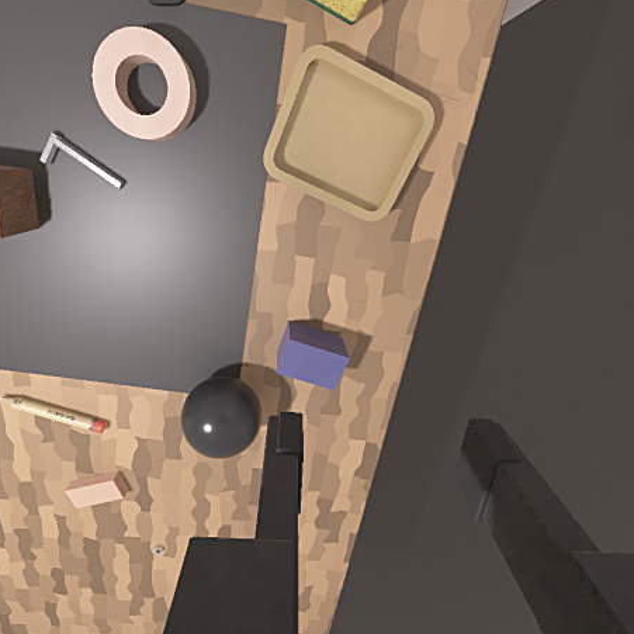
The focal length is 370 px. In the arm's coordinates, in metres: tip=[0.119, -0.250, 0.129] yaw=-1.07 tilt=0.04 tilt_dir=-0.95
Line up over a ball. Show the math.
Ball: pixel (221, 418)
Where the gripper would land: (314, 261)
Gap right in the image ≈ -0.069 m
Gap up in the image ≈ -0.105 m
Image right, in the arm's axes = (cos(yaw), sin(yaw)) = (cos(-1.07), sin(-1.07)) = (0.480, -0.877)
Image up, in the arm's axes = (-sin(yaw), cos(yaw)) = (0.877, 0.480)
Move = gap right × image right + gap up × image up = -0.069 × (0.480, -0.877) + (-0.105) × (0.877, 0.480) = (-0.125, 0.010) m
Target = tip + move = (0.119, -0.250) + (-0.125, 0.010) = (-0.006, -0.240) m
Length of the move = √((-0.125)² + 0.010²) = 0.125 m
Lined up to begin with (within 0.02 m)? 0.125 ≥ 0.02, so no
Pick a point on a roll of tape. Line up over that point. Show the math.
Roll of tape: pixel (115, 79)
Where the gripper would land: (314, 261)
Gap right in the image ≈ -0.130 m
Gap up in the image ≈ 0.116 m
Image right, in the arm's axes = (cos(yaw), sin(yaw)) = (cos(-1.07), sin(-1.07)) = (0.480, -0.877)
Image up, in the arm's axes = (-sin(yaw), cos(yaw)) = (0.877, 0.480)
Move = gap right × image right + gap up × image up = -0.130 × (0.480, -0.877) + 0.116 × (0.877, 0.480) = (0.039, 0.170) m
Target = tip + move = (0.119, -0.250) + (0.039, 0.170) = (0.158, -0.080) m
Length of the move = √(0.039² + 0.170²) = 0.174 m
Lined up to begin with (within 0.02 m)? 0.174 ≥ 0.02, so no
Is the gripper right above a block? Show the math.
Block: pixel (311, 356)
Where the gripper would land: (314, 261)
Gap right in the image ≈ -0.002 m
Gap up in the image ≈ -0.064 m
Image right, in the arm's axes = (cos(yaw), sin(yaw)) = (cos(-1.07), sin(-1.07)) = (0.480, -0.877)
Image up, in the arm's axes = (-sin(yaw), cos(yaw)) = (0.877, 0.480)
Move = gap right × image right + gap up × image up = -0.002 × (0.480, -0.877) + (-0.064) × (0.877, 0.480) = (-0.057, -0.029) m
Target = tip + move = (0.119, -0.250) + (-0.057, -0.029) = (0.062, -0.279) m
Length of the move = √((-0.057)² + (-0.029)²) = 0.064 m
Lined up (within 0.02 m)? 0.064 ≥ 0.02, so no
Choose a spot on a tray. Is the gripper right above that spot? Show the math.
Tray: pixel (346, 134)
Where the gripper would land: (314, 261)
Gap right in the image ≈ 0.016 m
Gap up in the image ≈ 0.090 m
Image right, in the arm's axes = (cos(yaw), sin(yaw)) = (cos(-1.07), sin(-1.07)) = (0.480, -0.877)
Image up, in the arm's axes = (-sin(yaw), cos(yaw)) = (0.877, 0.480)
Move = gap right × image right + gap up × image up = 0.016 × (0.480, -0.877) + 0.090 × (0.877, 0.480) = (0.087, 0.029) m
Target = tip + move = (0.119, -0.250) + (0.087, 0.029) = (0.206, -0.221) m
Length of the move = √(0.087² + 0.029²) = 0.092 m
Lined up (within 0.02 m)? 0.092 ≥ 0.02, so no
